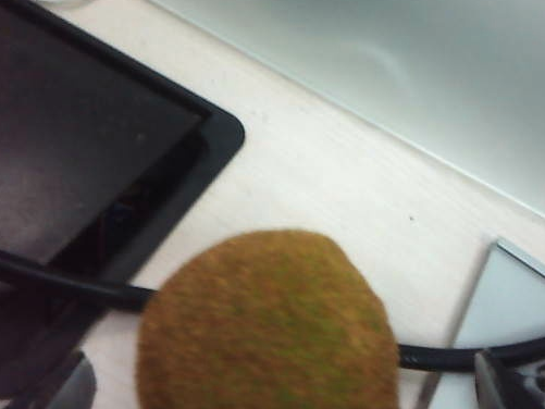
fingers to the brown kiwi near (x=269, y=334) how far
0.5 centimeters.

